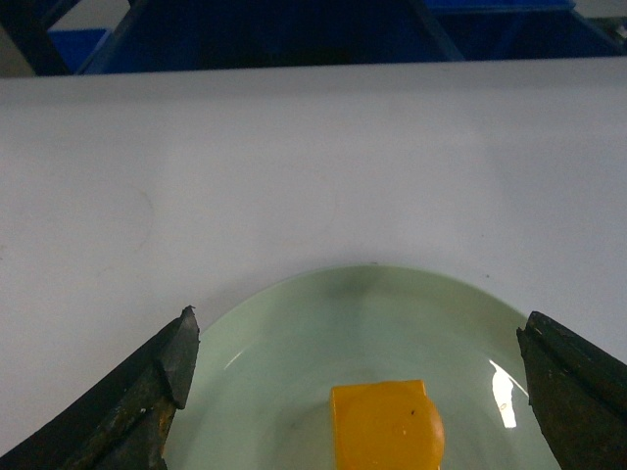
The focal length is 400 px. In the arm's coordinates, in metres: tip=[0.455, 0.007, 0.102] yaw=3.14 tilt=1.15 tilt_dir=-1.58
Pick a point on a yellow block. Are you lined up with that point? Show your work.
Yellow block: at (388, 428)
Where the gripper would land, going straight down: (344, 404)
Gap right in the image: about 0.009 m
Gap up in the image: about -0.019 m
Image right, in the arm's axes = (cos(yaw), sin(yaw)) = (cos(3.14), sin(3.14)) = (-1.000, 0.002)
Image up, in the arm's axes = (-sin(yaw), cos(yaw)) = (-0.002, -1.000)
Move = gap right * image right + gap up * image up = 0.009 * (-1.000, 0.002) + (-0.019) * (-0.002, -1.000) = (-0.009, 0.019) m
Target = tip + move = (0.455, 0.007) + (-0.009, 0.019) = (0.446, 0.026) m
Distance to move = sqrt((-0.009)^2 + 0.019^2) = 0.021 m
Lined up (within 0.02 m)? 0.021 >= 0.02, so no
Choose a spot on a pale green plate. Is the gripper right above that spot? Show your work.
Pale green plate: at (320, 330)
Where the gripper would land, going straight down: (344, 404)
Gap right in the image: about -0.009 m
Gap up in the image: about 0.027 m
Image right, in the arm's axes = (cos(yaw), sin(yaw)) = (cos(3.14), sin(3.14)) = (-1.000, 0.002)
Image up, in the arm's axes = (-sin(yaw), cos(yaw)) = (-0.002, -1.000)
Move = gap right * image right + gap up * image up = -0.009 * (-1.000, 0.002) + 0.027 * (-0.002, -1.000) = (0.009, -0.027) m
Target = tip + move = (0.455, 0.007) + (0.009, -0.027) = (0.464, -0.020) m
Distance to move = sqrt(0.009^2 + (-0.027)^2) = 0.028 m
Lined up (within 0.02 m)? 0.028 >= 0.02, so no
